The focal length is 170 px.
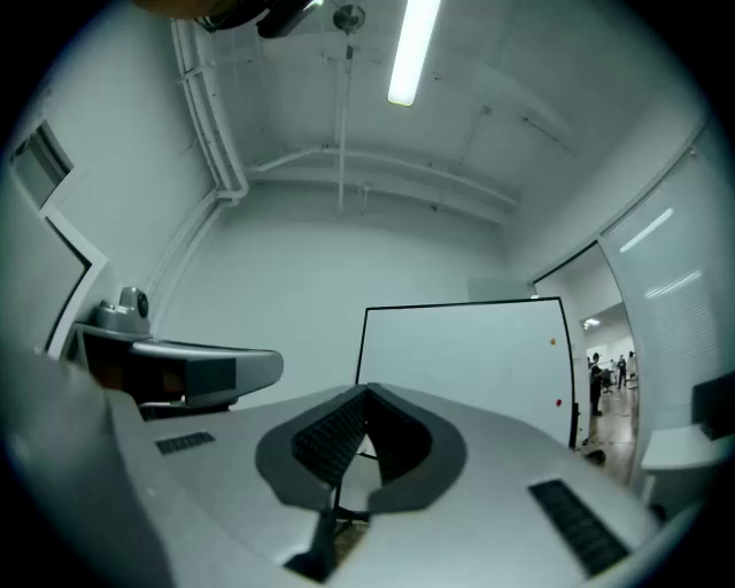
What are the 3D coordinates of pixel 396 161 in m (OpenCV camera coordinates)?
(0.321, -1.543, 1.715)

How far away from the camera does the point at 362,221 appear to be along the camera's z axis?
2.022 metres

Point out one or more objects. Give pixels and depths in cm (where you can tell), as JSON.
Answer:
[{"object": "magnet", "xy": [558, 401]}, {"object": "whiteboard", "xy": [459, 356], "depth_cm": 81.7}]

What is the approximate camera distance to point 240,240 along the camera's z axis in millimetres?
1705

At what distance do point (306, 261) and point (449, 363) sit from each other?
155.6 cm

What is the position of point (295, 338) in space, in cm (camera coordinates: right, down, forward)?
(-63.7, 38.3, 142.1)

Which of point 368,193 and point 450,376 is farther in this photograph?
point 368,193

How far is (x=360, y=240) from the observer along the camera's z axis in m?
1.904

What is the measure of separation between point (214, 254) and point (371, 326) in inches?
78.50

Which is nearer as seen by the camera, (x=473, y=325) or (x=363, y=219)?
(x=473, y=325)

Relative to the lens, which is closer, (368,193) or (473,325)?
(473,325)

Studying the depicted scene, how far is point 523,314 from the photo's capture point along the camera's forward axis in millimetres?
758

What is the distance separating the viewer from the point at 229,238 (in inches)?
66.79

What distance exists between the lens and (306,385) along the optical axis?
1292mm

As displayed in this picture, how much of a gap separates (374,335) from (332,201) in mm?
1869

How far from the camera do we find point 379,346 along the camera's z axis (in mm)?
1017

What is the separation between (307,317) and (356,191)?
1851 mm

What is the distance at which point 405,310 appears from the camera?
1053mm
